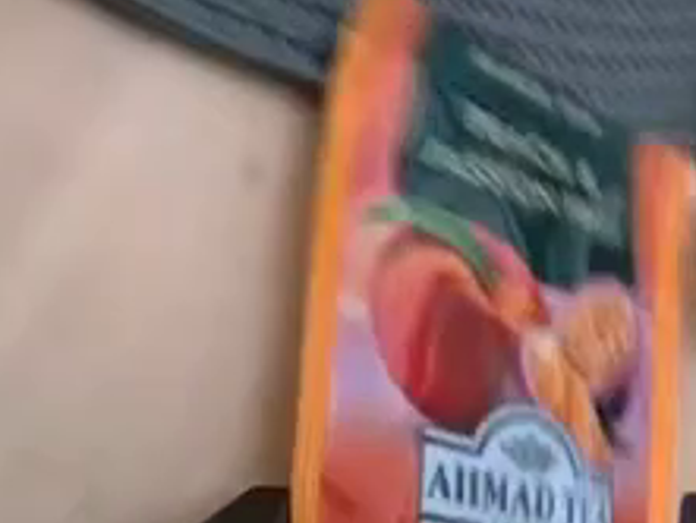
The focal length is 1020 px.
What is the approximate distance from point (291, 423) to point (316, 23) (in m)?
0.040

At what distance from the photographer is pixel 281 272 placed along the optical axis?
9.6 centimetres

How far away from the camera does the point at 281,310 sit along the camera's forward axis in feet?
0.314

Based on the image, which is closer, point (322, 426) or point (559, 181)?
point (322, 426)

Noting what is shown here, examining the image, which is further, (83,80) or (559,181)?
(559,181)

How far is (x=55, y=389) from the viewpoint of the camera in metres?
0.083

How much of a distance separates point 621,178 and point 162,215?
0.189 ft

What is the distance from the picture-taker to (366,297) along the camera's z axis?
98 mm

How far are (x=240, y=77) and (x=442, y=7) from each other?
0.027 meters

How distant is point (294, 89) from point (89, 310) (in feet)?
0.101

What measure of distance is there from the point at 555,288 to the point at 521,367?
0.011 m

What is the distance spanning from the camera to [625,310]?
117 millimetres

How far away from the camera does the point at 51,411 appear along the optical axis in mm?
83

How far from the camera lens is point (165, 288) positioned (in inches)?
3.55

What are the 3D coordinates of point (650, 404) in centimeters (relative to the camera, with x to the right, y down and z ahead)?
(3.5, 1.7, 11.6)

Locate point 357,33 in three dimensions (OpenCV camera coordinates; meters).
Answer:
(0.001, -0.023, 0.105)

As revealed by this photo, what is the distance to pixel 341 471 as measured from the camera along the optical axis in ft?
0.305

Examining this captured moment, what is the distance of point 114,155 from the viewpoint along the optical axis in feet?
0.296

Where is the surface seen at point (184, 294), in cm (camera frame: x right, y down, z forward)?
(-1.4, 0.3, 9.1)

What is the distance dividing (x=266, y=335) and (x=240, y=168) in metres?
0.016
